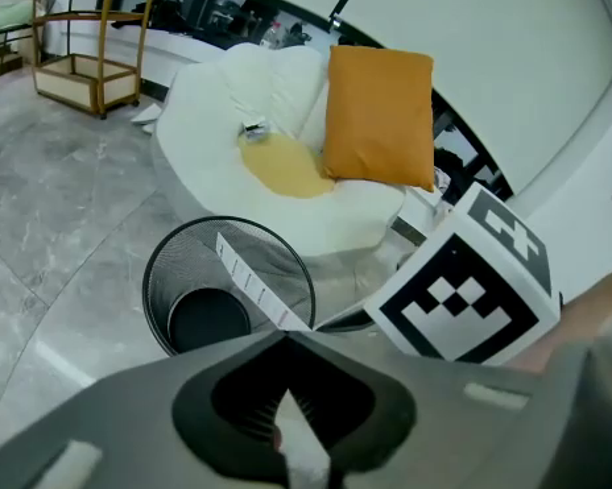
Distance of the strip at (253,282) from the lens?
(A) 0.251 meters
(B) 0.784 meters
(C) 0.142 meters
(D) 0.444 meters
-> (A) 0.251 meters
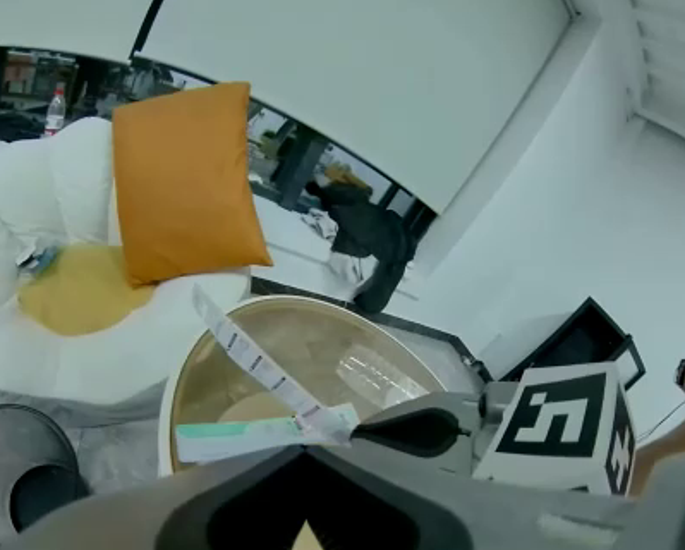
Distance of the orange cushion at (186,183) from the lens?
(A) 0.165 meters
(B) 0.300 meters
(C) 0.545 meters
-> (C) 0.545 meters
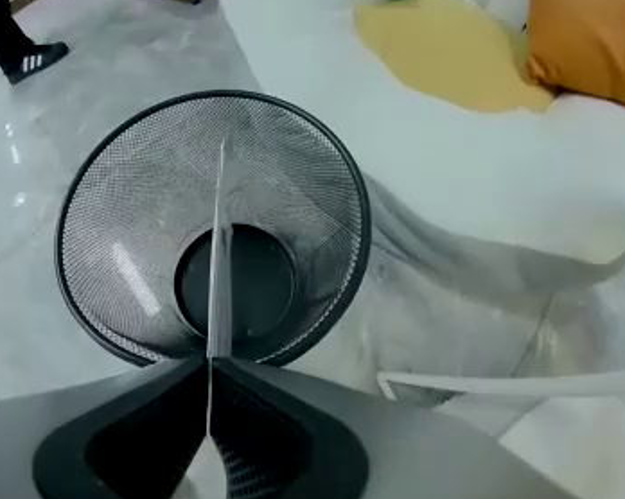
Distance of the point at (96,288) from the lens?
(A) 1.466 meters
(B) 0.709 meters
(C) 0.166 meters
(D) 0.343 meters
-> (C) 0.166 meters
